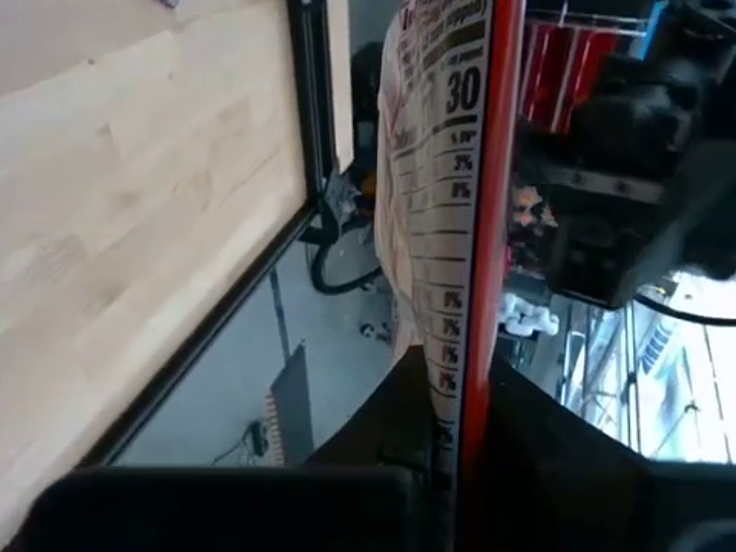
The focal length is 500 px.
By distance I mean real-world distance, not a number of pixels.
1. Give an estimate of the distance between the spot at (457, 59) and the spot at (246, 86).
Estimated: 53.7 cm.
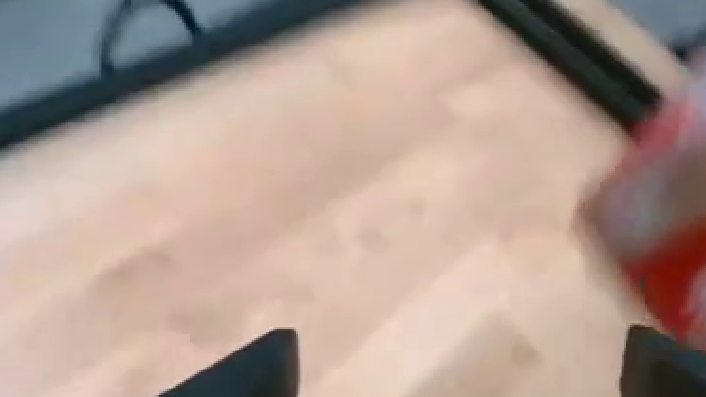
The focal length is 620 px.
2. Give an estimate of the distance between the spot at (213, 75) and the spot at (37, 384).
Estimated: 27.5 cm.
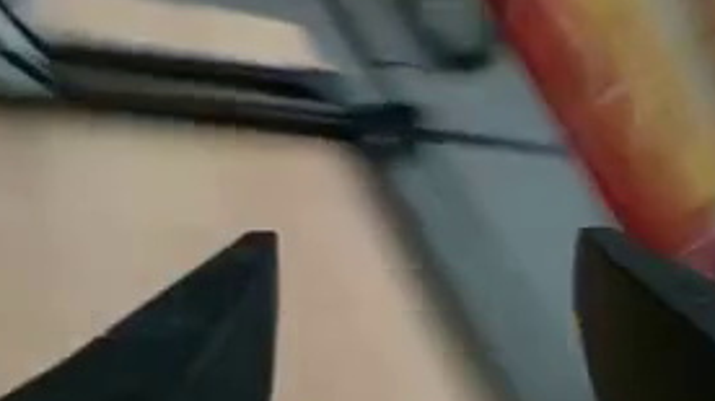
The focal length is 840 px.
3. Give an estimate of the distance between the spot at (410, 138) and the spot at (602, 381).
Estimated: 71.0 cm.
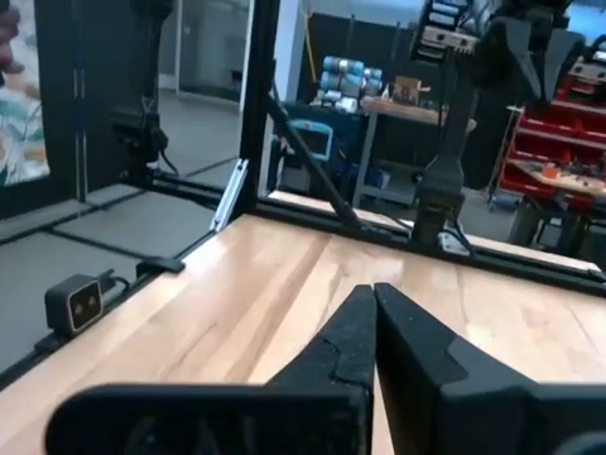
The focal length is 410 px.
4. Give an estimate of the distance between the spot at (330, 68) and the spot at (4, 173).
Estimated: 202.4 cm.
